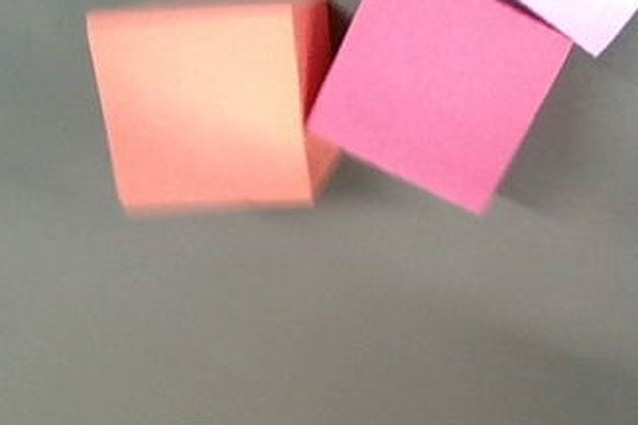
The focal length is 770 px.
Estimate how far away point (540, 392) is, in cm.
32.1
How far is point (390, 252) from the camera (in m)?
0.305
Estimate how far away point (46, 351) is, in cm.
33.2
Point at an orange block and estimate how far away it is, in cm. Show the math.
Position in the image: (209, 103)
Endpoints: (101, 112), (311, 100)
Size in pixels = √((311 − 101)² + (112 − 100)²) = 210 px
Physical size ≈ 6.5 cm
Distance = focal length × physical size ÷ size in pixels = 770 × 6.5 ÷ 210 = 23.8 cm
